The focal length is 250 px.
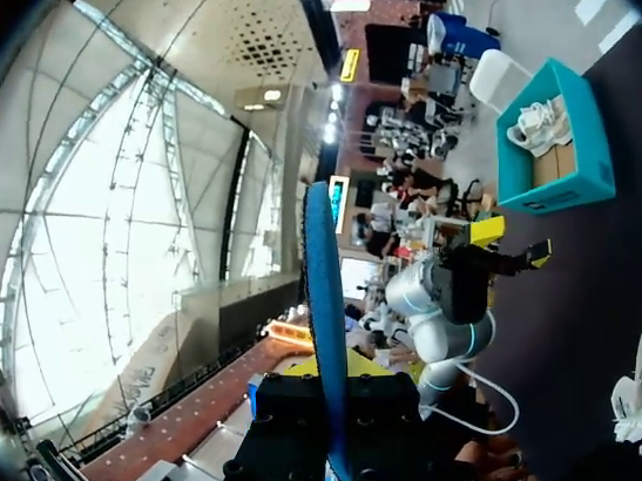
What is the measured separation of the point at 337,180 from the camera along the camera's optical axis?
6.775 m

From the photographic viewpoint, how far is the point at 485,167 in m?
2.486

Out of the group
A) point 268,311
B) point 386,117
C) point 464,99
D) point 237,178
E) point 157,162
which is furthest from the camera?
point 268,311

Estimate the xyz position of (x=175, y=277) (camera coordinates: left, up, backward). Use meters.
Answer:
(2.710, -0.629, -3.987)

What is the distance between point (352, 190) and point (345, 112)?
221.2 centimetres

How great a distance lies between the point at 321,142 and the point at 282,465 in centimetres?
697.0

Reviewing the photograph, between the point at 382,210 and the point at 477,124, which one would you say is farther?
the point at 382,210

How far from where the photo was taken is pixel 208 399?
2.725 meters

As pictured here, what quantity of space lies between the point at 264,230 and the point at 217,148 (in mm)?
2429

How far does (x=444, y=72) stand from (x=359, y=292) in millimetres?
5707

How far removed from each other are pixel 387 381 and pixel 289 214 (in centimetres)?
669.1

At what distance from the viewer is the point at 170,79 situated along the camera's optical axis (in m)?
3.290

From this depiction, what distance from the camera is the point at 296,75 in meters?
5.053

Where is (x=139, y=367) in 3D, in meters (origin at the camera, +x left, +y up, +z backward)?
(3.148, -2.044, -2.925)

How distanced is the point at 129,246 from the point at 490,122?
544.8 cm

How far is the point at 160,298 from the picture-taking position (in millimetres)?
3630

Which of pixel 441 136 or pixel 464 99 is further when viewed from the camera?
pixel 441 136

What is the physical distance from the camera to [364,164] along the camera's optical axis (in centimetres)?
651.4

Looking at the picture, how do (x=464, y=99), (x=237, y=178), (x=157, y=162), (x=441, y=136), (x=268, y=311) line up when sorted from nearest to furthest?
(x=464, y=99), (x=157, y=162), (x=441, y=136), (x=237, y=178), (x=268, y=311)

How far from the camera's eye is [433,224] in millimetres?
2484

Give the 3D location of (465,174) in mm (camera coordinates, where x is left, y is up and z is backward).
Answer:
(-2174, 1058, -3228)

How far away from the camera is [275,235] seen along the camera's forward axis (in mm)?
6517

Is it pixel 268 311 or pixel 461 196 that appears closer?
pixel 461 196
